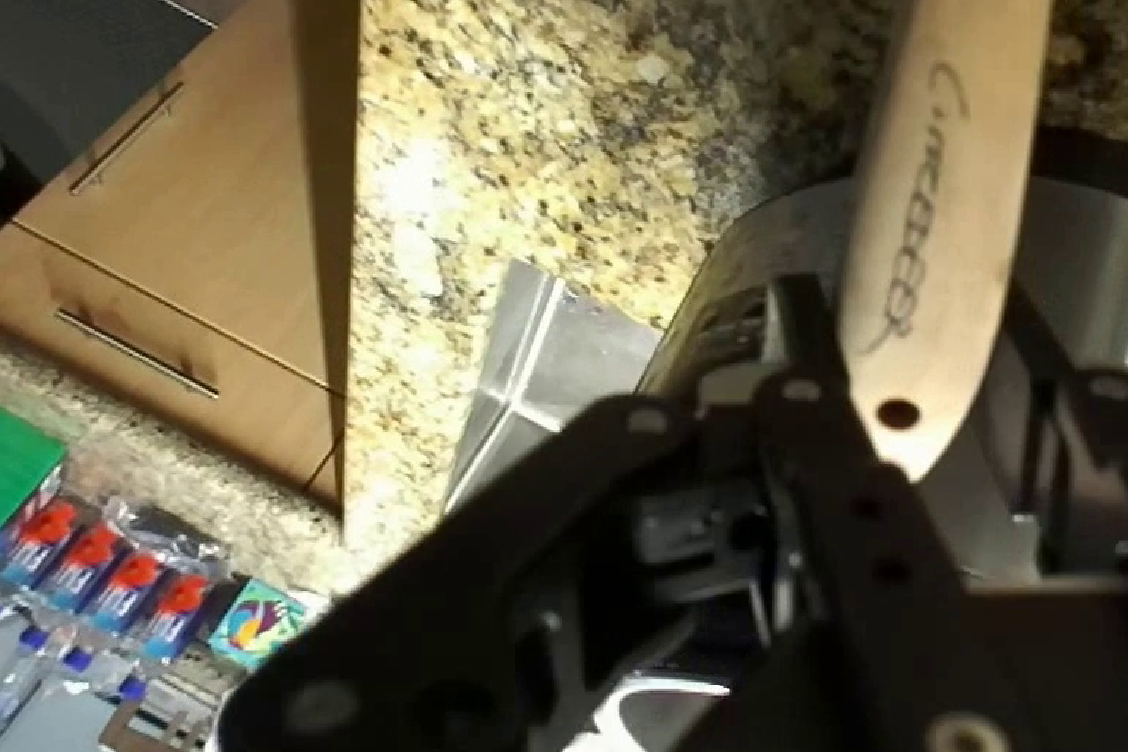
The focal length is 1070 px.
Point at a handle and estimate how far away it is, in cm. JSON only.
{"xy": [959, 108], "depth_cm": 14.8}
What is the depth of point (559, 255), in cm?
56.0
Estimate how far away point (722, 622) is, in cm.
28.5
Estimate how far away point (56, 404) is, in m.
1.199
